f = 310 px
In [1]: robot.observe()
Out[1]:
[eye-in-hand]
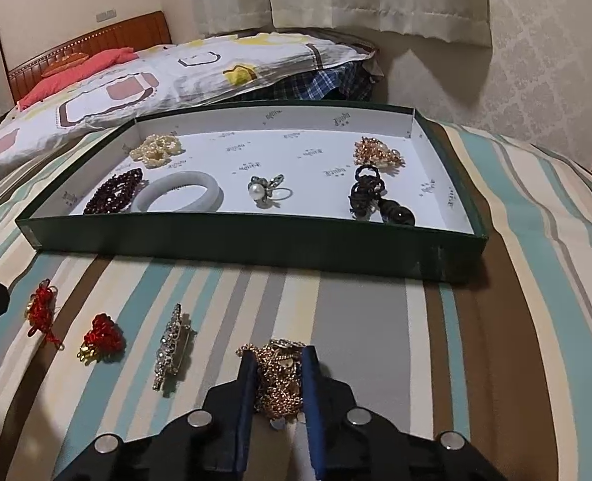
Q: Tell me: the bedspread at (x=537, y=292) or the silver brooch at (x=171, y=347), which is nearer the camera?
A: silver brooch
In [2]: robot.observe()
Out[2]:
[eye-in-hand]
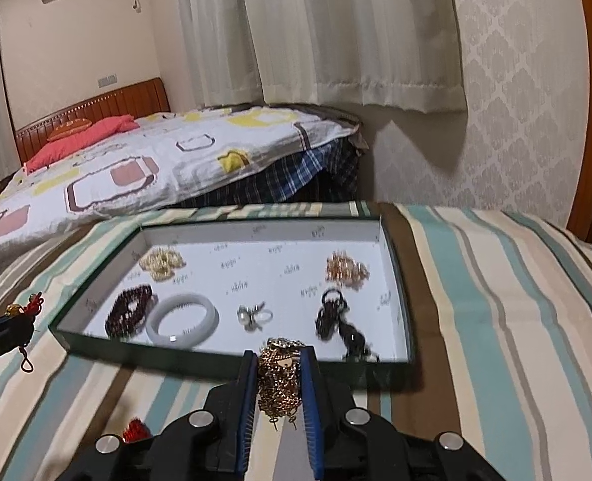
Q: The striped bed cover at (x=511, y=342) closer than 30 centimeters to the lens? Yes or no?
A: Yes
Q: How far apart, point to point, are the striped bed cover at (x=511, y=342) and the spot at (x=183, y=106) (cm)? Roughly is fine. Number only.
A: 264
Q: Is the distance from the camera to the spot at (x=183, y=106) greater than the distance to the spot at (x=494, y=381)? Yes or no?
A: Yes
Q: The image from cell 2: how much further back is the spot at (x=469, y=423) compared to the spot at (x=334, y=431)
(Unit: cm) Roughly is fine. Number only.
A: 9
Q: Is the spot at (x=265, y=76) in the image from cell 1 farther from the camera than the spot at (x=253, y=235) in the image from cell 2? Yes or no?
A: Yes
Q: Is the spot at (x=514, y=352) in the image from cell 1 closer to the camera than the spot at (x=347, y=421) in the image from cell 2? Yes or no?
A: No
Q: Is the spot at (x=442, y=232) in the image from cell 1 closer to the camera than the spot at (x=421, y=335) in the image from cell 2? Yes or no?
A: Yes
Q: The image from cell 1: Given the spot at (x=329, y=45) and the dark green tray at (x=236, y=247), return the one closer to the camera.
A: dark green tray at (x=236, y=247)
